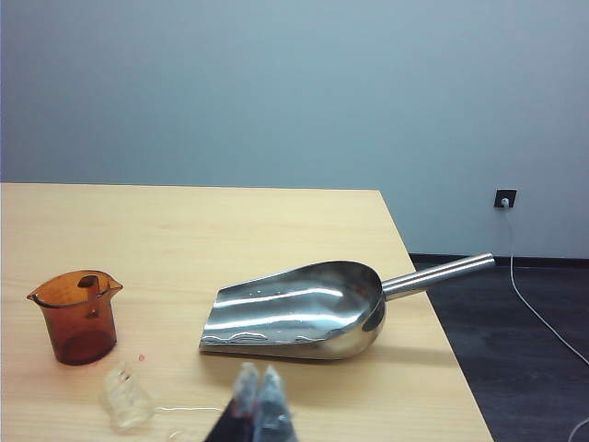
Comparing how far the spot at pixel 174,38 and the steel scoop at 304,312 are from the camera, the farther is the spot at pixel 174,38.
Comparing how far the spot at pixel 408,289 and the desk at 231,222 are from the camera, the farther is the desk at 231,222.
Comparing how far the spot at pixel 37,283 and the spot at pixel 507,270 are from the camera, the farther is the spot at pixel 507,270.
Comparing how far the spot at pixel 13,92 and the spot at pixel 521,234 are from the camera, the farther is the spot at pixel 521,234.
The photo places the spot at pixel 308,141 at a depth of 6.1ft.
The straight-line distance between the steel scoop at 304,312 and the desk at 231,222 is 0.9ft.
